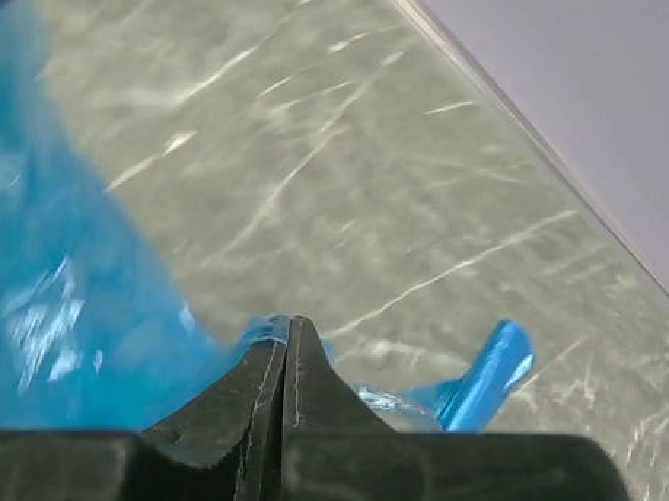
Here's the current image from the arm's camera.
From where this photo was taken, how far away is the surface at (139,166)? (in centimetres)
44.2 cm
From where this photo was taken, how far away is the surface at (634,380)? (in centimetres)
54.4 cm
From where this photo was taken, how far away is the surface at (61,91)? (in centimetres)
44.1 cm
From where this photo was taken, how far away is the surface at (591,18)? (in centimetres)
51.5 cm
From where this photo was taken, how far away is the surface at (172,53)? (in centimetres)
49.0 cm
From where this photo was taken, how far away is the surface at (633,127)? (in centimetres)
54.5 cm
